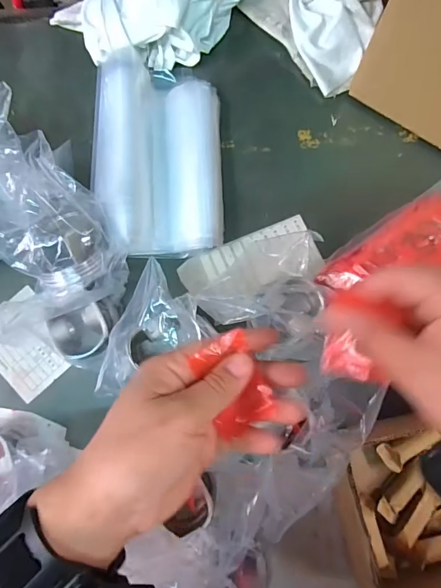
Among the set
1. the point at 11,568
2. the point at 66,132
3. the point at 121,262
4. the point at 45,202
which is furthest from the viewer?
the point at 66,132

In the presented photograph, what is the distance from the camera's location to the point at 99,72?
478mm

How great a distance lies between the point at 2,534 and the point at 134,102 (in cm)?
43.3

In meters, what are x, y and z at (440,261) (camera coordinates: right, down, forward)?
(0.211, -0.032, 0.384)

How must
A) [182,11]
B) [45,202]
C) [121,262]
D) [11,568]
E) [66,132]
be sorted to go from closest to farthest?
[11,568]
[45,202]
[121,262]
[182,11]
[66,132]

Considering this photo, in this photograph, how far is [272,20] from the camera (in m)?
0.475

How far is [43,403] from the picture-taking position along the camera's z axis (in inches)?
17.42

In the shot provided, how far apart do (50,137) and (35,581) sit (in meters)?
0.463

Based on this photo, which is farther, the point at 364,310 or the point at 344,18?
the point at 344,18

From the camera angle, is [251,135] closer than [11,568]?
No

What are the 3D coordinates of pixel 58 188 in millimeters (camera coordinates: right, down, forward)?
(-150, -98, 370)

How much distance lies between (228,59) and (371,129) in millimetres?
210

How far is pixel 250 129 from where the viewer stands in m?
0.485

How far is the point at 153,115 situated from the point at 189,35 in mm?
103

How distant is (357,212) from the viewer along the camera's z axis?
0.466m

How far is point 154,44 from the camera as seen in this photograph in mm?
485

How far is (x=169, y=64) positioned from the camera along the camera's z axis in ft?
1.611

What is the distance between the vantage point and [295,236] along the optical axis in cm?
46.0

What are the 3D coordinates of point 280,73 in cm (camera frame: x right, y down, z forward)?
(7.6, -28.1, 51.0)

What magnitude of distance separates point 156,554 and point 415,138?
54.0cm

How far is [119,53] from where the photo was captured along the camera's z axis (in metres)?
0.471

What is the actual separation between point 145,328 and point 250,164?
0.757 feet

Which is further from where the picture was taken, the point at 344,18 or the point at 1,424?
the point at 344,18
